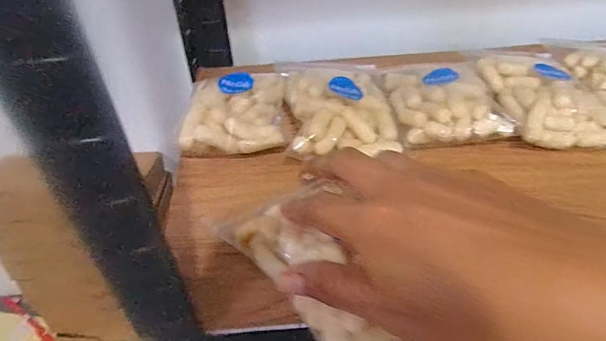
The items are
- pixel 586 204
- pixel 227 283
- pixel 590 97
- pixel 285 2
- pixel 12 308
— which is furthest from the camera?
pixel 12 308

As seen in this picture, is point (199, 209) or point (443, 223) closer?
point (443, 223)

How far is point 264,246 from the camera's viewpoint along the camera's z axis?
0.838 feet

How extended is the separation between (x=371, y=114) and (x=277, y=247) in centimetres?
14.9

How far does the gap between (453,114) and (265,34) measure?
0.800 feet

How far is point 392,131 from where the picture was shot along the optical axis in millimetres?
341

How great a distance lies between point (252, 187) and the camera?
12.59 inches

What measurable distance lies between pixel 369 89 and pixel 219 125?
0.130 meters

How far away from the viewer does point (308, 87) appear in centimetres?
35.2

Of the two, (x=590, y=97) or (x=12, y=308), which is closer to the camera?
(x=590, y=97)

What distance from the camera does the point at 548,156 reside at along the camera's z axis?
333 millimetres

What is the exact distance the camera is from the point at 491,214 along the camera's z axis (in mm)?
170

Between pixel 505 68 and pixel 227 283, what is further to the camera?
pixel 505 68

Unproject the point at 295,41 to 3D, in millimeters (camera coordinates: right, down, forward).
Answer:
(-9, -153, 523)

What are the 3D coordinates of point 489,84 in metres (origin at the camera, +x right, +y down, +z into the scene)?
(0.159, -0.073, 0.375)

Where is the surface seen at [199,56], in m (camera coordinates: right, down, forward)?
(-0.100, -0.111, 0.428)

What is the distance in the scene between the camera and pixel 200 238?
287 millimetres

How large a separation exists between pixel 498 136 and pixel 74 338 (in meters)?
0.654

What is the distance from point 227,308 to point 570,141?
0.897ft

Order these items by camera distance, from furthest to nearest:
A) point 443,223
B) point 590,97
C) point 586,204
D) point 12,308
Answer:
point 12,308
point 590,97
point 586,204
point 443,223

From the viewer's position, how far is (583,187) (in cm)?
31.4

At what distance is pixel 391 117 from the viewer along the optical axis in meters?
0.351

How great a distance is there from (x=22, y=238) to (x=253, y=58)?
36.2cm
